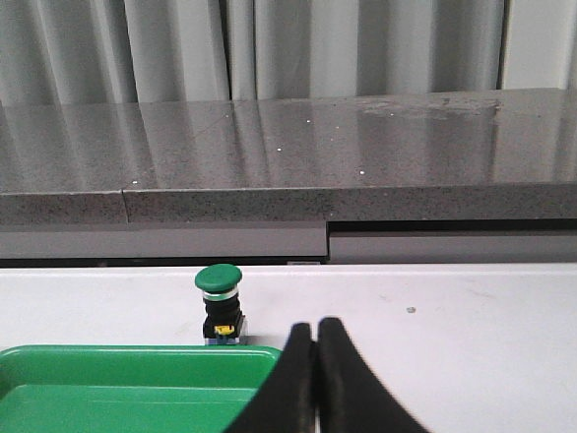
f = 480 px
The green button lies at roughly 39.2 centimeters from the camera.
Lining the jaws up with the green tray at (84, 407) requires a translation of 17.8 centimeters left and 19.1 centimeters down.
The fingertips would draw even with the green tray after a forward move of 20.1 centimeters.
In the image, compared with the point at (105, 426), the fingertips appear higher.
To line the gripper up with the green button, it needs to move 7.9 centimeters left.
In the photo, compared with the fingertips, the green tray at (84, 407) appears lower.
